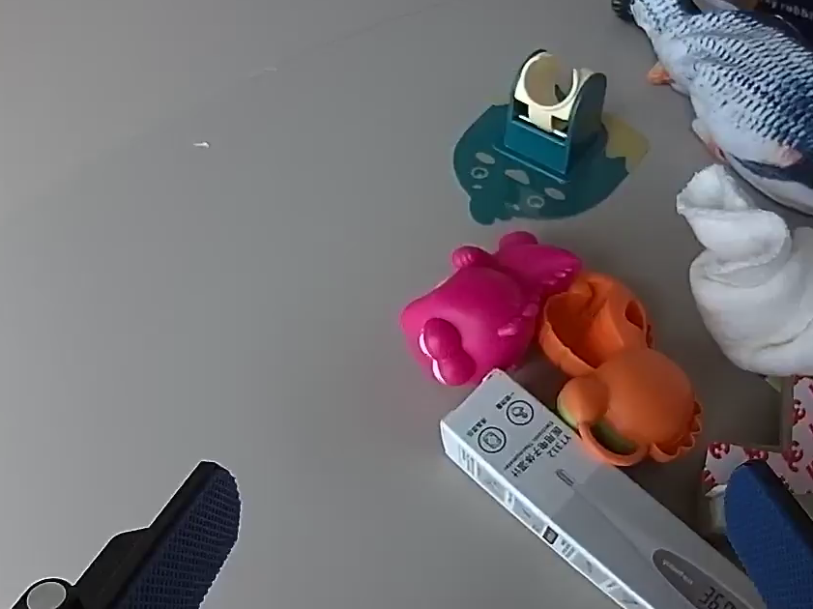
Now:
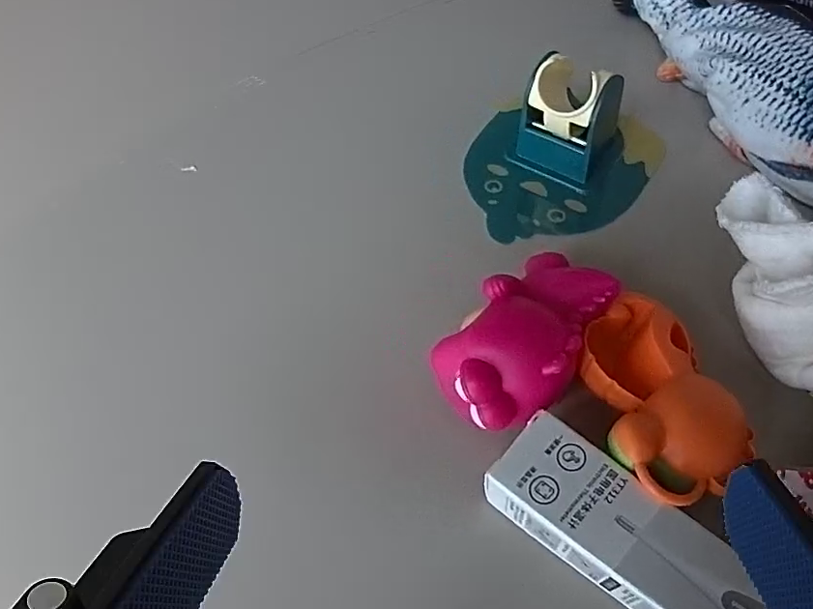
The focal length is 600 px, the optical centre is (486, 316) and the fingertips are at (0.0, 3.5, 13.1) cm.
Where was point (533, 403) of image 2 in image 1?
[489, 362]
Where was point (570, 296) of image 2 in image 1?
[534, 270]
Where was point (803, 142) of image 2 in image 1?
[776, 143]
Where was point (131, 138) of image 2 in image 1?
[142, 121]
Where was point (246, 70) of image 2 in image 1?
[255, 60]
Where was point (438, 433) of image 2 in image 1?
[405, 389]
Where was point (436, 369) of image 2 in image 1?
[405, 327]
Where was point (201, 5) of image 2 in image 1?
out of view
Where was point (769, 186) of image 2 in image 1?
[725, 176]
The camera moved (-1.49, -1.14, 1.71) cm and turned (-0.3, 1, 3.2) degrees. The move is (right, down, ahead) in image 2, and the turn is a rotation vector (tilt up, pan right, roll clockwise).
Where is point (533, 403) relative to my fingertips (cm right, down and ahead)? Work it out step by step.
Same point in image 1: (489, 362)
Lens distortion: small
Corrected for the turn = (489, 362) rotated by (0.3, -1, -3.2) degrees = (481, 359)
Disparity in x = 481 − 533 = -52 px
Pixels from centre = 481 − 486 = -5 px
Depth = (focal length × move right − pixels from centre × move ahead) / disparity = (600 × (-1.49) − (-5) × 1.71) / (-52) = (-894 − (-8.55)) / (-52) = -885.45 / (-52) = 17.0 cm
Right of the camera = (x − centre x) × depth / focal length = (533 − 486) × 17.0 / 600 = 1.3 cm
Down from the camera = (y − centre y) × depth / focal length = (403 − 316) × 17.0 / 600 = 2.5 cm
From the fingertips = (right, down, depth) − fingertips = (1.3, 2.5, 17.0) − (0.0, 3.5, 13.1) = (1.3, -1.0, 3.9) cm
Between the fingers? no
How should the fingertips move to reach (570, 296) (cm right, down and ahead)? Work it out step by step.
Same point in image 1: (534, 270)
Lens distortion: small
Corrected for the turn = (534, 270) rotated by (0.3, -1, -3.2) degrees = (521, 265)
Disparity in x = 521 − 570 = -49 px
Pixels from centre = 521 − 486 = 35 px
Depth = (focal length × move right − pixels from centre × move ahead) / disparity = (600 × (-1.49) − 35 × 1.71) / (-49) = (-894 − 59.85) / (-49) = -953.85 / (-49) = 19.5 cm
Right of the camera = (x − centre x) × depth / focal length = (570 − 486) × 19.5 / 600 = 2.7 cm
Down from the camera = (y − centre y) × depth / focal length = (296 − 316) × 19.5 / 600 = -0.7 cm
From the fingertips = (right, down, depth) − fingertips = (2.7, -0.7, 19.5) − (0.0, 3.5, 13.1) = (2.7, -4.2, 6.4) cm
Between the fingers? no
